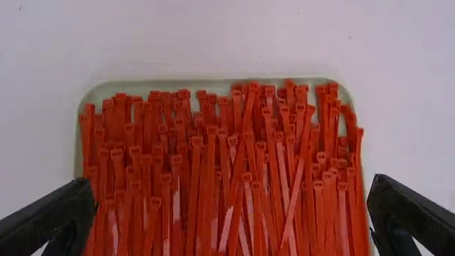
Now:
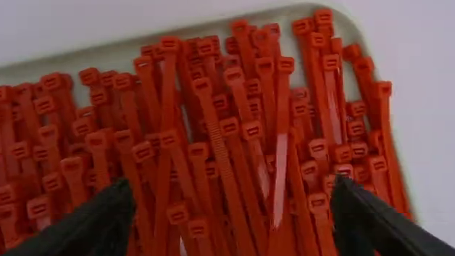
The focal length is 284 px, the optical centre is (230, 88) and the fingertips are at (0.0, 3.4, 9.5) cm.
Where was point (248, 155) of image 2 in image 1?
[286, 153]
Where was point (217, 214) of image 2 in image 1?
[265, 183]
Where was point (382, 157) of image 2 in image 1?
[353, 168]
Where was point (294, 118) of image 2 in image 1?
[311, 138]
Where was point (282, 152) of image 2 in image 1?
[303, 155]
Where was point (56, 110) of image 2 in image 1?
[185, 109]
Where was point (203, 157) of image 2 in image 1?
[264, 149]
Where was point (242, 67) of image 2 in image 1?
[289, 106]
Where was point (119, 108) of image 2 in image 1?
[216, 115]
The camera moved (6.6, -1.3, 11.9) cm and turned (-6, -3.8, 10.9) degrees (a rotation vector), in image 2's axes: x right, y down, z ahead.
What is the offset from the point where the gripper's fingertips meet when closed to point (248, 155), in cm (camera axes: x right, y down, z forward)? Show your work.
In image 1: (286, 153)
Lens distortion: small
Without the rotation = (286, 153) rotated by (6, 3.8, -10.9) degrees = (313, 110)
Shift in x = 313 - 248 = 65 px
Pixels from centre = 313 - 230 = 83 px
Depth = (focal length * move right - pixels from centre * move ahead) / shift = (284 * 6.6 - 83 * 11.9) / 65 = (1874.4 - 987.7) / 65 = 886.7 / 65 = 13.6 cm
Right of the camera = (x - centre x) * depth / focal length = (248 - 230) * 13.6 / 284 = 0.9 cm
Down from the camera = (y - centre y) * depth / focal length = (155 - 88) * 13.6 / 284 = 3.2 cm
Offset = (right, down, depth) - fingertips = (0.9, 3.2, 13.6) - (0.0, 3.4, 9.5) = (0.9, -0.2, 4.1) cm
If I closed now, would that point be between the fingertips? no
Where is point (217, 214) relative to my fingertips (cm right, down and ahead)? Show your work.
In image 1: (265, 183)
Lens distortion: small
Without the rotation = (265, 183) rotated by (6, 3.8, -10.9) degrees = (297, 142)
Shift in x = 297 - 217 = 80 px
Pixels from centre = 297 - 230 = 67 px
Depth = (focal length * move right - pixels from centre * move ahead) / shift = (284 * 6.6 - 67 * 11.9) / 80 = (1874.4 - 797.3) / 80 = 1077.1 / 80 = 13.5 cm
Right of the camera = (x - centre x) * depth / focal length = (217 - 230) * 13.5 / 284 = -0.6 cm
Down from the camera = (y - centre y) * depth / focal length = (214 - 88) * 13.5 / 284 = 6.0 cm
Offset = (right, down, depth) - fingertips = (-0.6, 6.0, 13.5) - (0.0, 3.4, 9.5) = (-0.6, 2.6, 4.0) cm
If I closed now, would that point be between the fingertips? no
